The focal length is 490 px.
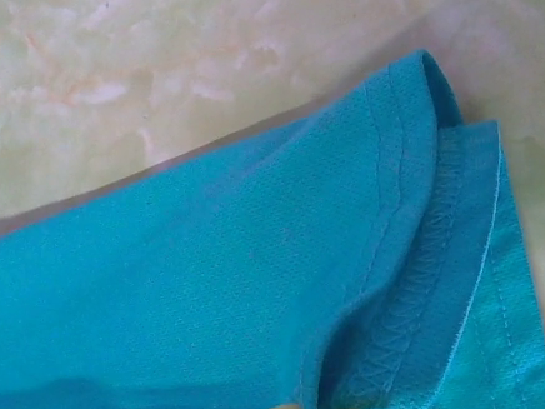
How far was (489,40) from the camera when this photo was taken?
0.143 meters

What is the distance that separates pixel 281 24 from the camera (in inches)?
6.86

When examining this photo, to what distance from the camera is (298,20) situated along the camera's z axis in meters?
0.171

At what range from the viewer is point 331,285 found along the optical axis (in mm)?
153

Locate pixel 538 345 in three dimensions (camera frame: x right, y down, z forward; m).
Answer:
(0.077, 0.041, 0.133)

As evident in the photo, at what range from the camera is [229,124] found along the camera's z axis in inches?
7.22

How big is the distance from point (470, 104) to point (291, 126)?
0.058m

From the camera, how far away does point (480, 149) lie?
0.137m

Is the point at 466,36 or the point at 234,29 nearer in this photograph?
the point at 466,36

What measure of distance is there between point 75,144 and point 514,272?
0.182m

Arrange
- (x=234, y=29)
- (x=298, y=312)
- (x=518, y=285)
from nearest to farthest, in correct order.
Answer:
(x=518, y=285)
(x=298, y=312)
(x=234, y=29)

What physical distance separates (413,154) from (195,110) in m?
0.088

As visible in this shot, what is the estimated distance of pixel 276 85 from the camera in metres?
0.175

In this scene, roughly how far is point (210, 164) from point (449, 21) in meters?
0.093

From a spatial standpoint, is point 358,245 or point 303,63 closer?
point 358,245

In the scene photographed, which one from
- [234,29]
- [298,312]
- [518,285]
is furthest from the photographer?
[234,29]

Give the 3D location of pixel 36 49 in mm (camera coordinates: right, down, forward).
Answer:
(-106, -70, 230)

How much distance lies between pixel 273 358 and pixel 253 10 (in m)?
0.123

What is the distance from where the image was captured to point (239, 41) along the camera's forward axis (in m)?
0.182

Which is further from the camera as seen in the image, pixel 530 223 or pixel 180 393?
pixel 180 393

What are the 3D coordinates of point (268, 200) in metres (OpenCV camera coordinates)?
(-0.001, -0.001, 0.164)

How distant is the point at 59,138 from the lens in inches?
8.79

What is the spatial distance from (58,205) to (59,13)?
3.31 inches
